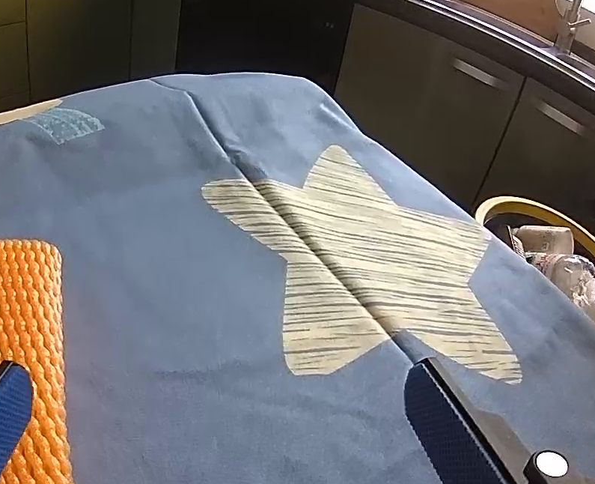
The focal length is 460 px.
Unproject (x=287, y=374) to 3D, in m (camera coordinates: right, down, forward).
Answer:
(-0.003, 0.060, 0.206)

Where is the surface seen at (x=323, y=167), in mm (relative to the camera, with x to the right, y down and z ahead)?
(21, -58, 356)

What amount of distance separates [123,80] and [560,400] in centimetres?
165.8

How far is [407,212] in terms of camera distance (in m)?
0.34

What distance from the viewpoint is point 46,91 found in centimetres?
130.7

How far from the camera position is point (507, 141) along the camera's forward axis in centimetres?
80.8

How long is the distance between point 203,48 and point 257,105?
1.00 m

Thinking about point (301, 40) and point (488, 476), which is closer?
point (488, 476)

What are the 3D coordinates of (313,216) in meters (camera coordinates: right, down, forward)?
(0.010, -0.016, 0.300)

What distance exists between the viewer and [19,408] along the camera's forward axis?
3.61 inches

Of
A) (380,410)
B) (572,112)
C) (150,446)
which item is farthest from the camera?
(572,112)

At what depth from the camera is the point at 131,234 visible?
248 millimetres

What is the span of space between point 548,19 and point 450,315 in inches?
46.59

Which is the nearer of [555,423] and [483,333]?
[555,423]

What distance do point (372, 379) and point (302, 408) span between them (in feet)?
0.13

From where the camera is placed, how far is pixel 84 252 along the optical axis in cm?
22.8

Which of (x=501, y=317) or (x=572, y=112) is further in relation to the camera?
(x=572, y=112)

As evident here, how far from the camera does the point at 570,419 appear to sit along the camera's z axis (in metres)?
0.22

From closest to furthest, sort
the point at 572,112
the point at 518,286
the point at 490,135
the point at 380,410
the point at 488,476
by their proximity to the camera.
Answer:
the point at 488,476, the point at 380,410, the point at 518,286, the point at 572,112, the point at 490,135

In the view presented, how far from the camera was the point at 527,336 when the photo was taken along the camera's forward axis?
0.27 metres

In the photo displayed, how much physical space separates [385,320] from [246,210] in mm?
111

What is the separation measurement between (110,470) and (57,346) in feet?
0.18

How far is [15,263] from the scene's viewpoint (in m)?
0.18
